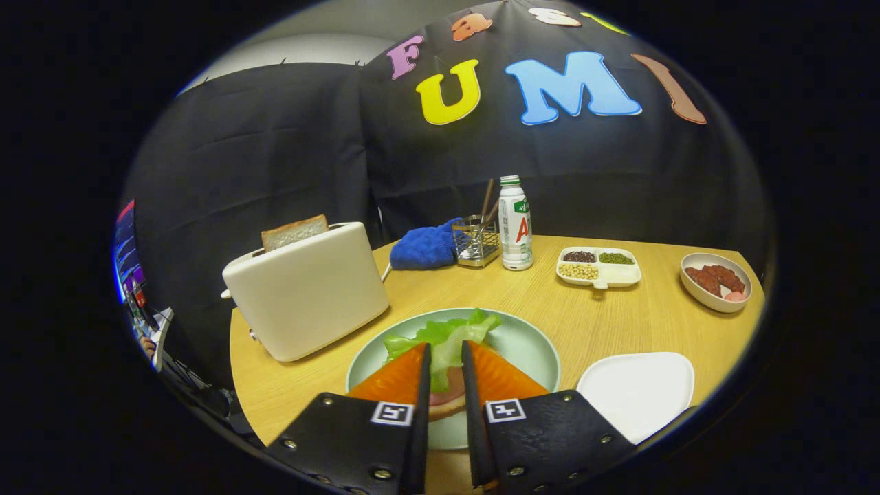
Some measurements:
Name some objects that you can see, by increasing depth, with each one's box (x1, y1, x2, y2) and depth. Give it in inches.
light green plate: [346, 308, 561, 450]; 8.4 in
white toaster: [221, 222, 389, 362]; 9.3 in
bread slice: [261, 214, 329, 252]; 11.2 in
white divided tray: [556, 247, 641, 289]; 12.3 in
white bottle: [498, 175, 533, 270]; 15.9 in
metal wire basket: [452, 215, 500, 267]; 18.7 in
blue cloth: [390, 217, 461, 270]; 19.8 in
yellow letter U: [416, 59, 481, 125]; 27.3 in

